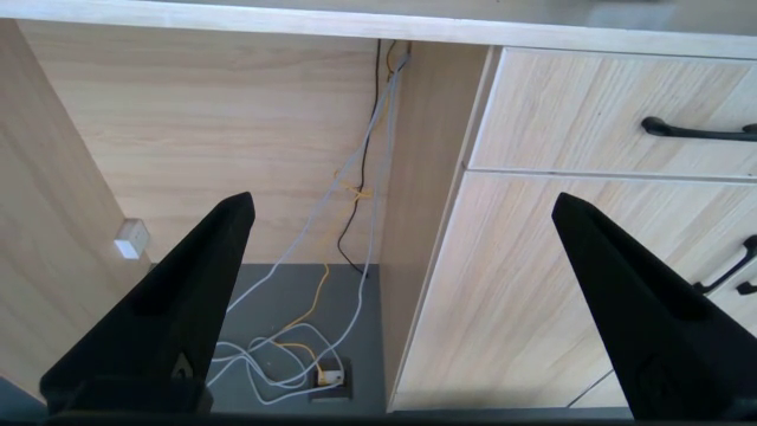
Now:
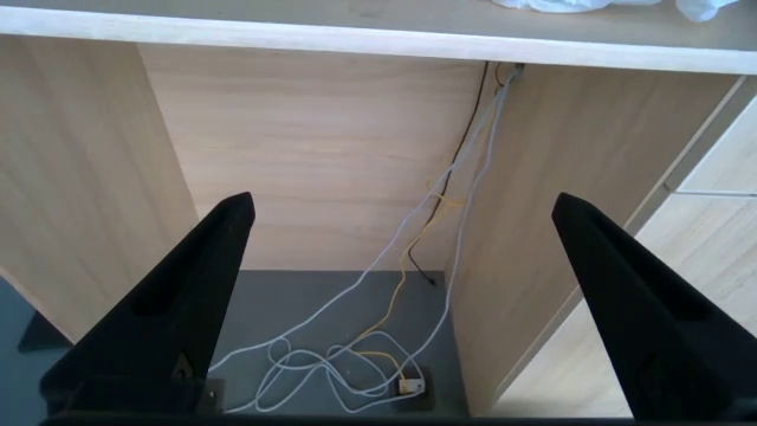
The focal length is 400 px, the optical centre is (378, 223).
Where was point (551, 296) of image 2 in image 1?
[418, 282]
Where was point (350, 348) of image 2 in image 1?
[273, 340]
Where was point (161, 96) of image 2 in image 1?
[57, 85]
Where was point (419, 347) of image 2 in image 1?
[338, 339]
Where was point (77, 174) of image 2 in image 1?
out of view
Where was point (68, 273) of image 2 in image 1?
out of view
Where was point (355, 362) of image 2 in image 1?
[276, 354]
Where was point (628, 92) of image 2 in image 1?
[448, 71]
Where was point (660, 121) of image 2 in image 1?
[460, 98]
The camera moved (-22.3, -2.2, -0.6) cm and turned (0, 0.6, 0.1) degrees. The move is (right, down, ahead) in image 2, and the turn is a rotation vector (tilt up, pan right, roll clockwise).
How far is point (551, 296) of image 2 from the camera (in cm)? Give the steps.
Same point in image 1: (418, 282)
Lens distortion: small
Corrected for the turn = (418, 282) rotated by (0, -0.6, -0.1) degrees = (414, 282)
Shift in x = 414 - 551 = -137 px
Pixels from centre = 414 - 378 = 36 px
Depth = (focal length * move right - pixels from centre * move ahead) / shift = (400 * (-22.3) - 36 * (-0.6)) / (-137) = (-8920 - (-21.6)) / (-137) = -8898.4 / (-137) = 65.0 cm
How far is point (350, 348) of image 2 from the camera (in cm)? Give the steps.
Same point in image 1: (273, 340)
Lens distortion: small
Corrected for the turn = (273, 340) rotated by (0, -0.6, -0.1) degrees = (269, 341)
Shift in x = 269 - 350 = -81 px
Pixels from centre = 269 - 378 = -109 px
Depth = (focal length * move right - pixels from centre * move ahead) / shift = (400 * (-22.3) - (-109) * (-0.6)) / (-81) = (-8920 - 65.4) / (-81) = -8985.4 / (-81) = 110.9 cm
